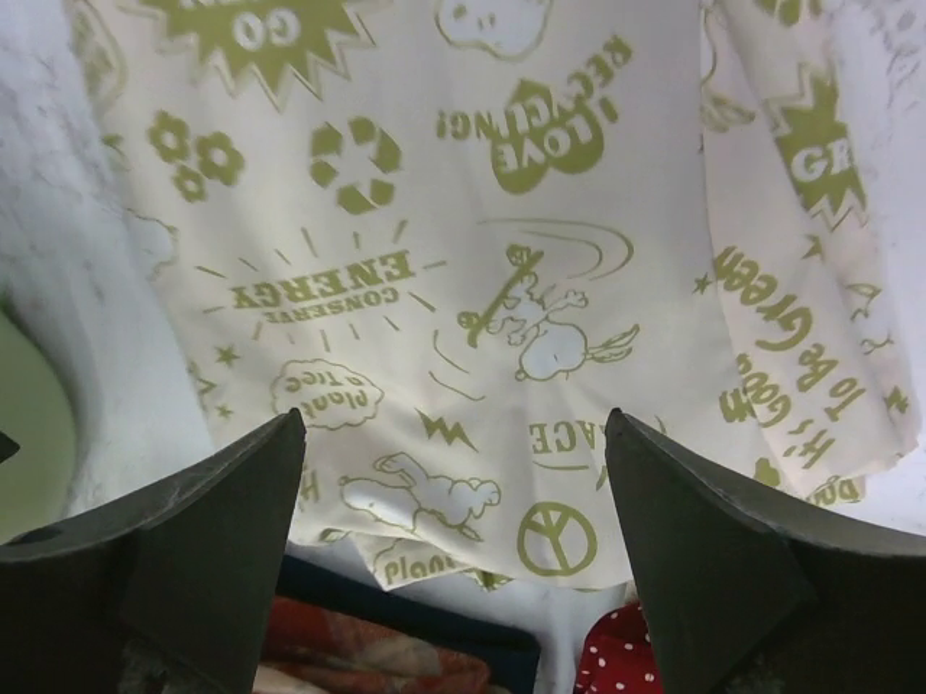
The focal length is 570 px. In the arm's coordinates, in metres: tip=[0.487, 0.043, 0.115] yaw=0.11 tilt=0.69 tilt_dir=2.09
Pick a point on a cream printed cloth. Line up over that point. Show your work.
Cream printed cloth: pixel (455, 230)
Going straight down, the gripper lands at: (511, 361)
Gap right in the picture ≈ -0.016 m
Gap up in the picture ≈ 0.049 m
Picture right, in the arm's axes = (cos(yaw), sin(yaw)) = (cos(0.11), sin(0.11)) = (0.994, 0.110)
Picture up, in the arm's axes = (-sin(yaw), cos(yaw)) = (-0.110, 0.994)
Move = gap right · picture right + gap up · picture up = -0.016 · (0.994, 0.110) + 0.049 · (-0.110, 0.994) = (-0.021, 0.047) m
New position = tip + move = (0.487, 0.043) + (-0.021, 0.047) = (0.466, 0.090) m
Distance to move = √((-0.021)² + 0.047²) = 0.051 m
Lined up before the move (within 0.02 m)? 0.051 ≥ 0.02, so no
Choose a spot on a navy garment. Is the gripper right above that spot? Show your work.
Navy garment: pixel (507, 649)
Going straight down, the gripper lands at: (511, 361)
Gap right in the picture ≈ -0.006 m
Gap up in the picture ≈ -0.151 m
Picture right, in the arm's axes = (cos(yaw), sin(yaw)) = (cos(0.11), sin(0.11)) = (0.994, 0.110)
Picture up, in the arm's axes = (-sin(yaw), cos(yaw)) = (-0.110, 0.994)
Move = gap right · picture right + gap up · picture up = -0.006 · (0.994, 0.110) + (-0.151) · (-0.110, 0.994) = (0.011, -0.151) m
New position = tip + move = (0.487, 0.043) + (0.011, -0.151) = (0.498, -0.108) m
Distance to move = √(0.011² + (-0.151)²) = 0.151 m
Lined up (within 0.02 m)? 0.151 ≥ 0.02, so no
